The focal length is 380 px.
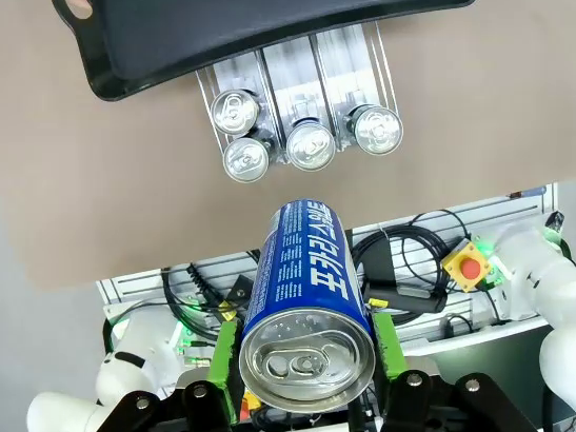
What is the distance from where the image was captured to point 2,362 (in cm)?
194.4

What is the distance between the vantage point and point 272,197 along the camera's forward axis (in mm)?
566

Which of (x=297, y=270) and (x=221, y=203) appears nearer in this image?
(x=297, y=270)

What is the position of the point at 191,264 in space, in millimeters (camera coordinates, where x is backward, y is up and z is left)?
(-758, -99, 198)

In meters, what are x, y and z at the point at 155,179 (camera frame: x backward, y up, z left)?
(-0.564, 0.058, 0.205)

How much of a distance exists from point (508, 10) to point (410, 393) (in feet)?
1.97

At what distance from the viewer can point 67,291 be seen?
5.591 feet

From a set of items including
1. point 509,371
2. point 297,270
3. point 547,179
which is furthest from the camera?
point 509,371

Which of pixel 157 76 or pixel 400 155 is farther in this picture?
pixel 400 155

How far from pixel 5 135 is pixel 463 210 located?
0.89 m

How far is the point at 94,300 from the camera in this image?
171.1 centimetres

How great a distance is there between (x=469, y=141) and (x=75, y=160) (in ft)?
2.05

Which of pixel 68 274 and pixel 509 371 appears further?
pixel 509 371

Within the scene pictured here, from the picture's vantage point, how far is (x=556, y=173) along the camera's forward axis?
20.88 inches

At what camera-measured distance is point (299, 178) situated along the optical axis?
0.56 m

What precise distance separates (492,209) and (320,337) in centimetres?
70.8

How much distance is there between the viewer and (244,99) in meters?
0.41

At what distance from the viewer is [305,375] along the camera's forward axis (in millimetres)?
128

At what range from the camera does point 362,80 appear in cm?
50.0

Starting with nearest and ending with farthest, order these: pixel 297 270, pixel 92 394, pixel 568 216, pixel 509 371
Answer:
pixel 297 270
pixel 509 371
pixel 568 216
pixel 92 394

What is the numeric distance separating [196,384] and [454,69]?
54.4 cm

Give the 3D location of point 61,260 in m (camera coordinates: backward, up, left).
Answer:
(-0.618, -0.079, 0.420)

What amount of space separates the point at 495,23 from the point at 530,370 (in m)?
0.76
